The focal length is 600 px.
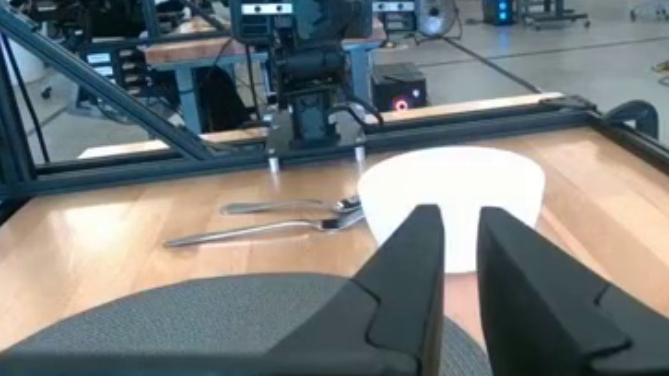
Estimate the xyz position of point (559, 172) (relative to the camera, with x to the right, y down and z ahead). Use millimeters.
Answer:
(257, -17, 659)

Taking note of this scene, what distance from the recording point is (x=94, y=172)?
78.6cm

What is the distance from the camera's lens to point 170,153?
83.5cm

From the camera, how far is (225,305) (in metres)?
0.482

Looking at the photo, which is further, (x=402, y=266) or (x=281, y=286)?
(x=281, y=286)

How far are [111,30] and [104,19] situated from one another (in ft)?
0.144

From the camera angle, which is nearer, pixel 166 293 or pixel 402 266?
pixel 402 266

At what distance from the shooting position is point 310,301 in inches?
18.55

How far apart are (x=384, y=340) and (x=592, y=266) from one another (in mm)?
452

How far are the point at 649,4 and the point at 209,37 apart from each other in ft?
13.643

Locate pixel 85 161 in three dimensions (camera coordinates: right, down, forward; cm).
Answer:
(-32.5, -3.7, 83.3)

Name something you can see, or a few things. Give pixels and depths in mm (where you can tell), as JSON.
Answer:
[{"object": "utensils", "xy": [279, 222], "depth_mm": 612}, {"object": "bowl", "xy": [445, 196]}]

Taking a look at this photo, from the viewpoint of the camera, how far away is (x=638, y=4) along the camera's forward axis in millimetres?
4767

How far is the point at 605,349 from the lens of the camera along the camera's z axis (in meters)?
0.059

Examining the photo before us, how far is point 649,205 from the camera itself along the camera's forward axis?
0.554 meters

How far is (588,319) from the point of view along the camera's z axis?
2.53 inches

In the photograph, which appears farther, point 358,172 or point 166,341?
point 358,172

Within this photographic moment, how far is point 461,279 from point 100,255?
34.2 centimetres
